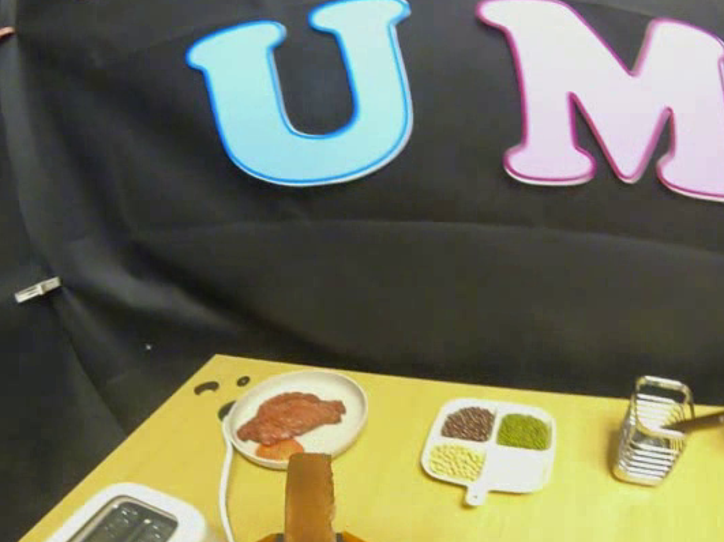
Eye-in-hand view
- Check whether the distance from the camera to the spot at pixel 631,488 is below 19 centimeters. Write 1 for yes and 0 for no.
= 0
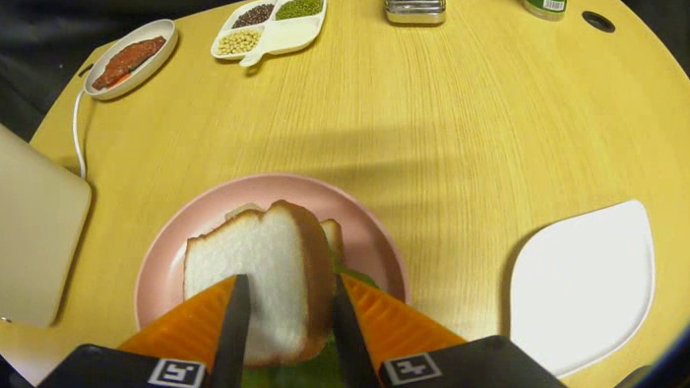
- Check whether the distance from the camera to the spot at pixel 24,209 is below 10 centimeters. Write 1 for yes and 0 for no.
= 0
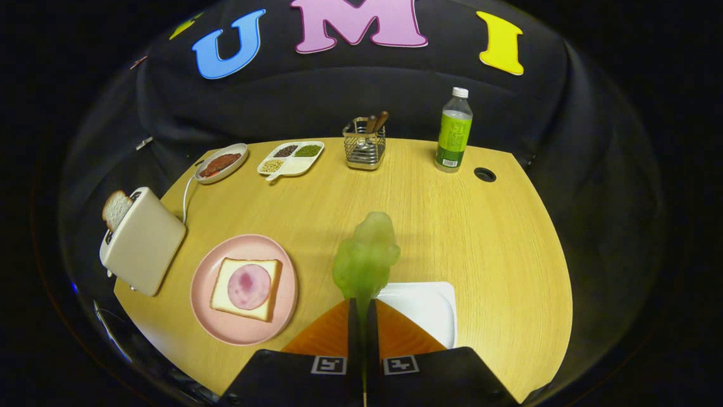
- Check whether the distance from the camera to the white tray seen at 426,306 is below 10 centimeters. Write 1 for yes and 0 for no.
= 0
